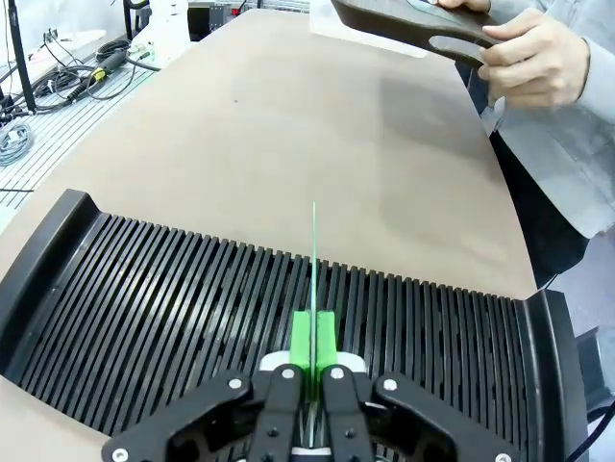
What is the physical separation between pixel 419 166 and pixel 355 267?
8.26 inches

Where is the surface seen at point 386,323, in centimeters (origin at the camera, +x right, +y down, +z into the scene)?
(6.0, 6.3, 25.0)

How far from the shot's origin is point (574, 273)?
1536 mm

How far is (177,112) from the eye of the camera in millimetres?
447

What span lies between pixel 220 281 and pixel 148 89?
41.2 centimetres

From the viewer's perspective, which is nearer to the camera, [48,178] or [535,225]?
[48,178]

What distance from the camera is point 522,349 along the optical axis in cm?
24.2

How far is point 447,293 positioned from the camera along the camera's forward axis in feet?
0.887

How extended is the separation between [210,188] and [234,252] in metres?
0.106

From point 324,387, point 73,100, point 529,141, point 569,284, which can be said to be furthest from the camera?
point 569,284

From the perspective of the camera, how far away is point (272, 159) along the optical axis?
39.1cm

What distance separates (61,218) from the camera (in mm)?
244

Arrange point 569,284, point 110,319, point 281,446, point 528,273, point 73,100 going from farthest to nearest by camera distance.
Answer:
point 569,284 → point 73,100 → point 528,273 → point 110,319 → point 281,446

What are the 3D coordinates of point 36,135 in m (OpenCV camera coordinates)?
(-0.648, -0.253, 0.612)

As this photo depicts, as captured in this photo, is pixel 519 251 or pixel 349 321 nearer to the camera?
pixel 349 321

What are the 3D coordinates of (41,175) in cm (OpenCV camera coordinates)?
(-52.8, -12.9, 52.9)

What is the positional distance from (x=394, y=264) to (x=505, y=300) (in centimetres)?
11.1

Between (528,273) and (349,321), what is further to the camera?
(528,273)

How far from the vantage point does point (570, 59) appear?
0.212 metres

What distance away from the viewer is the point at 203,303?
243 millimetres

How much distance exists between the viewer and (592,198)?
0.363 meters

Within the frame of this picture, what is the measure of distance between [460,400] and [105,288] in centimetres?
28.4

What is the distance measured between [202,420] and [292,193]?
0.292m
